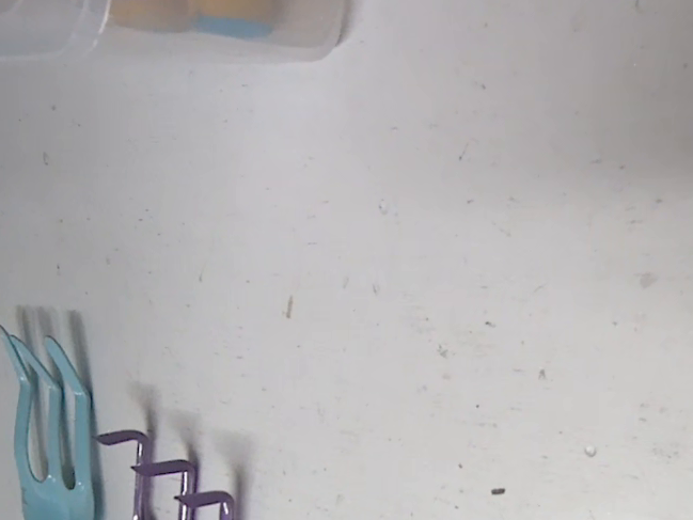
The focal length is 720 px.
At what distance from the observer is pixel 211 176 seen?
29.9cm

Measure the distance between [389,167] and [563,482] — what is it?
0.107 meters

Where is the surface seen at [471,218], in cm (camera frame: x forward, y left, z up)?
(21.7, -3.9, 1.1)

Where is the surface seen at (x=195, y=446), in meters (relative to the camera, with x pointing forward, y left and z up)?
(0.318, 0.061, -0.076)

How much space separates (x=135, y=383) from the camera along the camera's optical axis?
346 mm

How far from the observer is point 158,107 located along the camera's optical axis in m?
0.319

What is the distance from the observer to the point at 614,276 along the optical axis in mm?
185

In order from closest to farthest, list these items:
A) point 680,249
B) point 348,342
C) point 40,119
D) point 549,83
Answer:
1. point 680,249
2. point 549,83
3. point 348,342
4. point 40,119

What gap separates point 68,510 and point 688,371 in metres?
0.319

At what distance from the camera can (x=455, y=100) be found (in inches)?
8.63

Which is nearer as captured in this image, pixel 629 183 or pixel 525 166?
pixel 629 183

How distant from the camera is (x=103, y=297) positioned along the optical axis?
1.173 feet

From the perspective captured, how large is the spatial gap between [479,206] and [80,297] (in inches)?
8.95

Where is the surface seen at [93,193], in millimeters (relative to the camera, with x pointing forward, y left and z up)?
(357, 107, 24)

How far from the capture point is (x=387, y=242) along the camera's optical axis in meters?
0.239

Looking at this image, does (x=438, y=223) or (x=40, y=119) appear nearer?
(x=438, y=223)

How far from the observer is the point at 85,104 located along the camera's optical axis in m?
0.355

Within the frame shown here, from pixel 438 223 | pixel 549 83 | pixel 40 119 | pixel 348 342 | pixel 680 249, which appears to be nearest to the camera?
pixel 680 249

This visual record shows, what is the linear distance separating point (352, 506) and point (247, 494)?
58mm

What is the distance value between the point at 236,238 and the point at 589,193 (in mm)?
146

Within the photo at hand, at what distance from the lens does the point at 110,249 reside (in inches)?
13.81

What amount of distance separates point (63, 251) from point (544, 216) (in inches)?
10.10

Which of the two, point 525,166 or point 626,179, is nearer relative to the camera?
point 626,179
